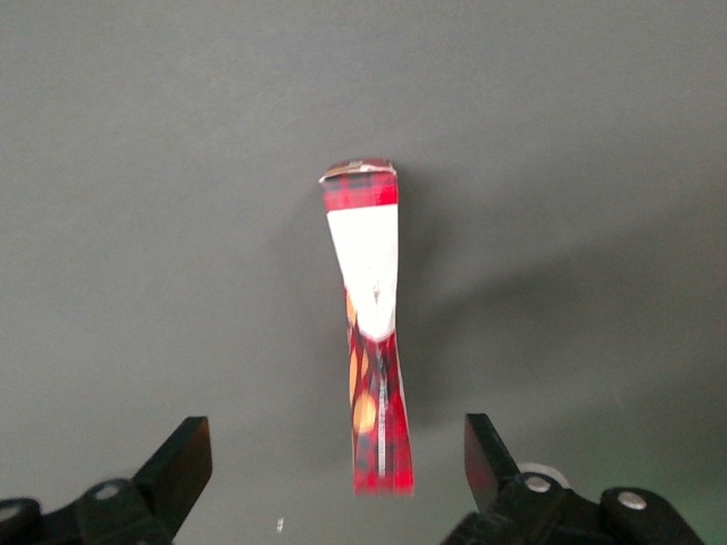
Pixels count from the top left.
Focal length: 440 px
The camera sees point (633,114) at a depth of 307 mm.
Taking depth into account, point (552,124) and point (536,522) are 289 mm apart.
Along the camera's viewing axis, point (169,90) is 310 mm out.
As far as I can tell, point (536,522) is 90 mm from the camera.
The distance from the camera to point (552,124) is 311 mm.
The photo places point (130,270) at a depth of 352 mm.
The depth of point (65,525) is 99 mm.
Relative to the camera, point (26,237) sits at a depth of 345 mm.
